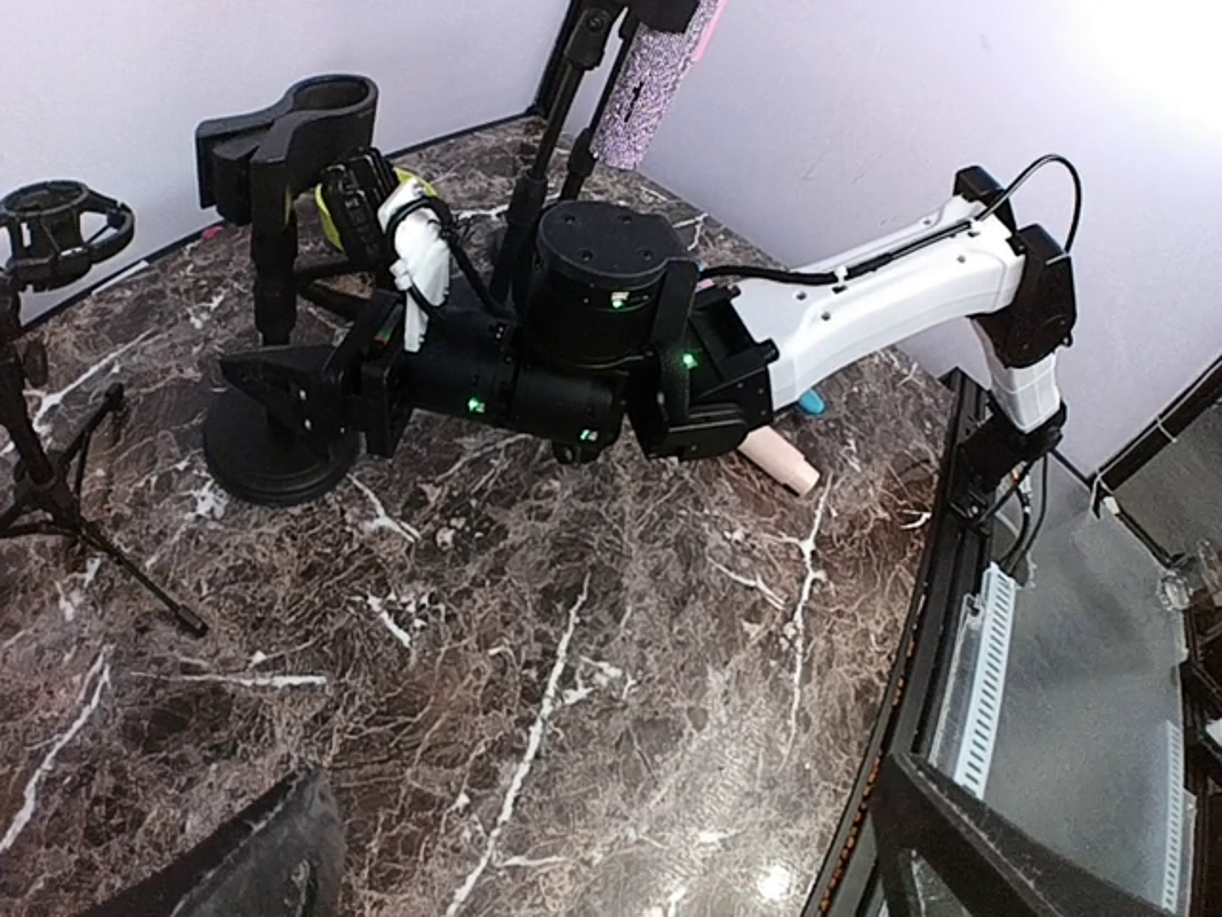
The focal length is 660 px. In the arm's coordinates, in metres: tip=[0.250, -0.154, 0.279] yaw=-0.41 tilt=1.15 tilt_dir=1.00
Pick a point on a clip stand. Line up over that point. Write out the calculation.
Clip stand: pixel (260, 157)
Going straight down, the gripper lands at: (435, 881)
Offset right in the picture ≈ -0.135 m
Offset up in the picture ≈ 0.218 m
Picture right, in the arm's axes = (cos(yaw), sin(yaw)) = (cos(-0.41), sin(-0.41)) = (0.917, -0.399)
Picture up, in the arm's axes = (-sin(yaw), cos(yaw)) = (0.399, 0.917)
Move = offset right × picture right + offset up × picture up = -0.135 × (0.917, -0.399) + 0.218 × (0.399, 0.917) = (-0.037, 0.254) m
Target = tip + move = (0.250, -0.154) + (-0.037, 0.254) = (0.213, 0.100) m
Length of the move = √((-0.037)² + 0.254²) = 0.257 m
Lined up before the move (within 0.02 m)? 0.257 ≥ 0.02, so no
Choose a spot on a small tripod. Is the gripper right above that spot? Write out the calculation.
Small tripod: pixel (44, 268)
Going straight down, the gripper lands at: (435, 881)
Offset right in the picture ≈ -0.239 m
Offset up in the picture ≈ 0.189 m
Picture right, in the arm's axes = (cos(yaw), sin(yaw)) = (cos(-0.41), sin(-0.41)) = (0.917, -0.399)
Picture up, in the arm's axes = (-sin(yaw), cos(yaw)) = (0.399, 0.917)
Move = offset right × picture right + offset up × picture up = -0.239 × (0.917, -0.399) + 0.189 × (0.399, 0.917) = (-0.144, 0.269) m
Target = tip + move = (0.250, -0.154) + (-0.144, 0.269) = (0.106, 0.115) m
Length of the move = √((-0.144)² + 0.269²) = 0.305 m
Lined up (within 0.02 m)? 0.305 ≥ 0.02, so no
